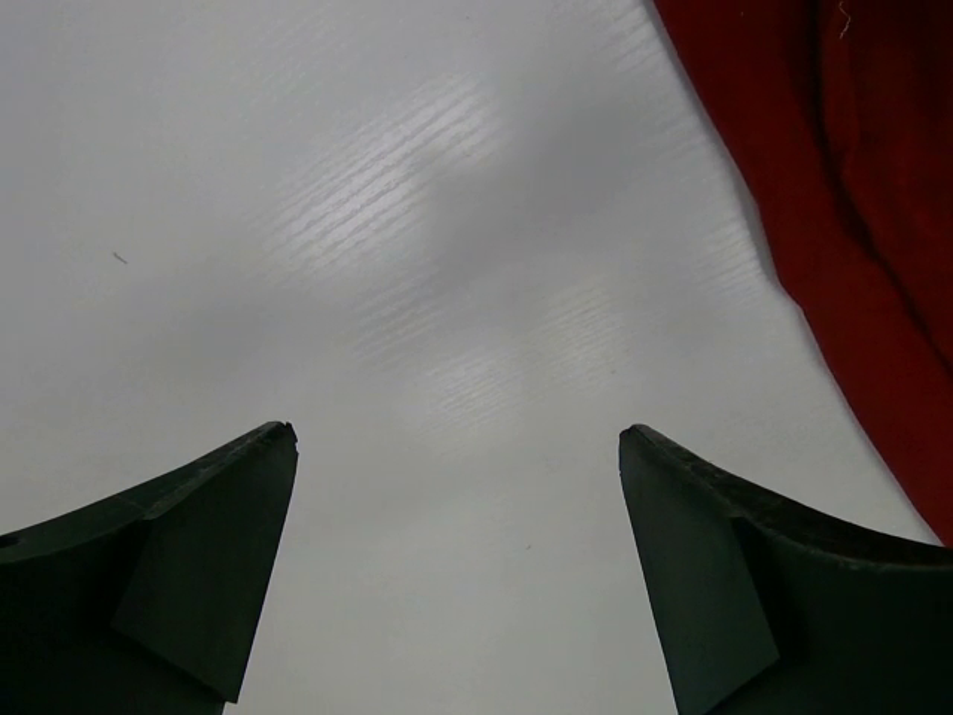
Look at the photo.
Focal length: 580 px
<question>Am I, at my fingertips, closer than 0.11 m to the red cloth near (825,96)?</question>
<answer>No</answer>
